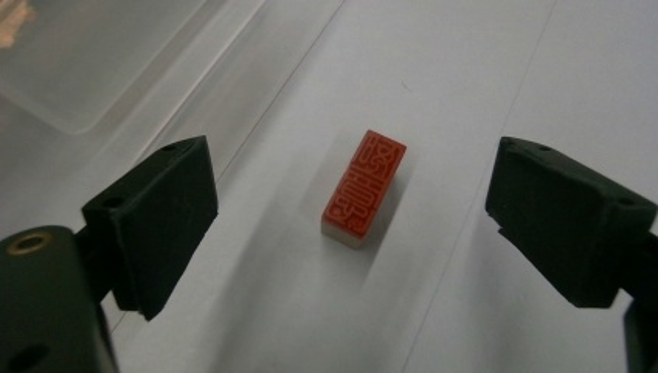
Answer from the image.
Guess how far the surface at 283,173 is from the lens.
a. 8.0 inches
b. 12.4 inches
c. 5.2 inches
c. 5.2 inches

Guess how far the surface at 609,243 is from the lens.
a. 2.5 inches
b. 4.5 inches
a. 2.5 inches

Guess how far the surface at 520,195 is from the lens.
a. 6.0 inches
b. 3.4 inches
b. 3.4 inches

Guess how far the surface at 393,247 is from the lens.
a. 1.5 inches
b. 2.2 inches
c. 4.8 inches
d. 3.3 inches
c. 4.8 inches

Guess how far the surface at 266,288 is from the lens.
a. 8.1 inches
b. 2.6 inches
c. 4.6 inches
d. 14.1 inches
c. 4.6 inches

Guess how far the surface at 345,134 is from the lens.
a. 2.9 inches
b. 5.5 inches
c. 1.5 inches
b. 5.5 inches

